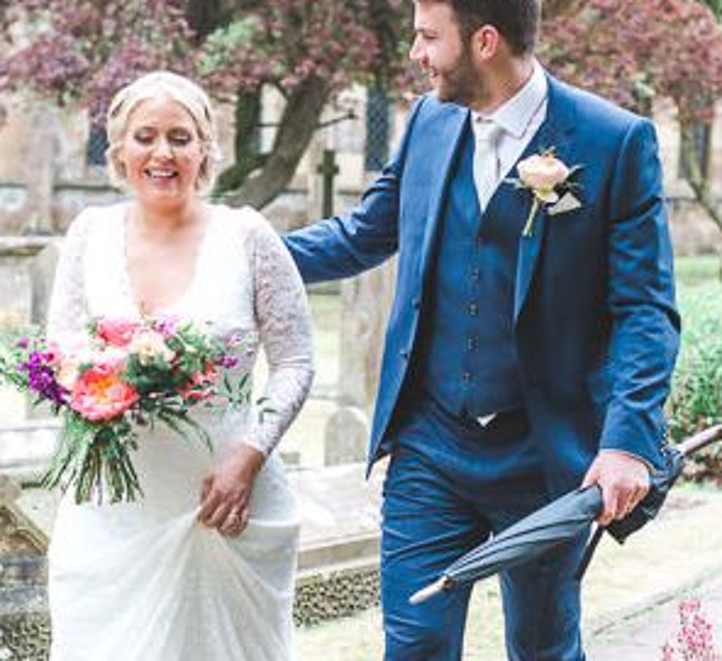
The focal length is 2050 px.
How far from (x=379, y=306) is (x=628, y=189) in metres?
8.02

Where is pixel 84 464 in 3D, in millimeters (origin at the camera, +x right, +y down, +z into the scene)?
(-630, 306, 4708)

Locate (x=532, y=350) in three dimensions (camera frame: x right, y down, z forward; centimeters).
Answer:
(39, 4, 458)

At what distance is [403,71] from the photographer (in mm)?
21550

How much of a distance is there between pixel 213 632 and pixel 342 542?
3908 mm

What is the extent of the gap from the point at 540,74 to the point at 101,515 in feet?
4.75

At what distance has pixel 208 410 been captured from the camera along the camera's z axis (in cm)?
490

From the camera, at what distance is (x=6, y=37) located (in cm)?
2316

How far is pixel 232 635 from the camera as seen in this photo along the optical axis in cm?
490

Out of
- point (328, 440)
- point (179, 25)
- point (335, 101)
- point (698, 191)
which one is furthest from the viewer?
point (698, 191)

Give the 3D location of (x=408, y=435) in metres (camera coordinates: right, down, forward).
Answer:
(0.11, 0.24, 4.72)

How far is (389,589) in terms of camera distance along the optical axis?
4660 millimetres

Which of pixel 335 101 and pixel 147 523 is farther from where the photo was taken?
pixel 335 101

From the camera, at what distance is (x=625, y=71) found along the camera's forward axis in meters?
21.1

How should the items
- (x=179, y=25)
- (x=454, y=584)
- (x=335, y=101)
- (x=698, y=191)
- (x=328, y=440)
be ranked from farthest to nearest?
(x=698, y=191) → (x=335, y=101) → (x=179, y=25) → (x=328, y=440) → (x=454, y=584)

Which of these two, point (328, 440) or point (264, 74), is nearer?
point (328, 440)

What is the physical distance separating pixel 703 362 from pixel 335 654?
5.79 metres

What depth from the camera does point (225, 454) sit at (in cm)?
489

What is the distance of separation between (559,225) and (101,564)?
1321 mm

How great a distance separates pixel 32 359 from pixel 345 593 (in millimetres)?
4136

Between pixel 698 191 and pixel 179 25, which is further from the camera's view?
pixel 698 191

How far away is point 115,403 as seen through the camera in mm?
4598

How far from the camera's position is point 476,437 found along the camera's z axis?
15.2ft
